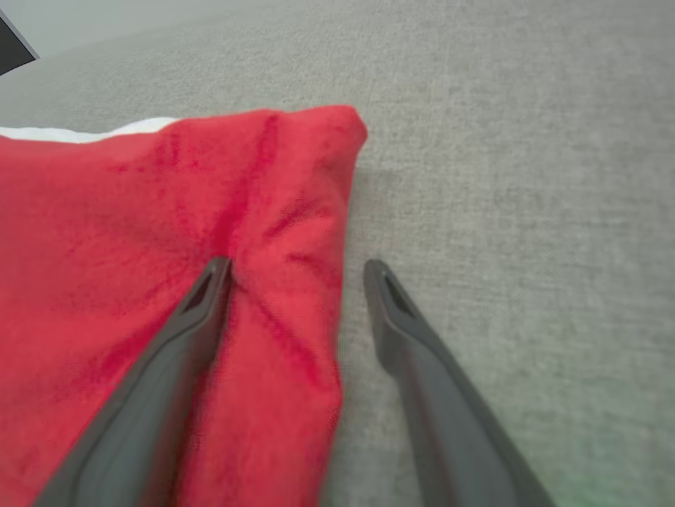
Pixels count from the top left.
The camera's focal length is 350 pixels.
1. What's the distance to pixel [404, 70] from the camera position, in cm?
approx. 14.8 cm
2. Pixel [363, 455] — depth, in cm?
approx. 7.2 cm
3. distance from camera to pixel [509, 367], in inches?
approx. 3.0 in
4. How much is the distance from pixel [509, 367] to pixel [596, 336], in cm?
approx. 2.0 cm
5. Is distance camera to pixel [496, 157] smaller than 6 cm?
no
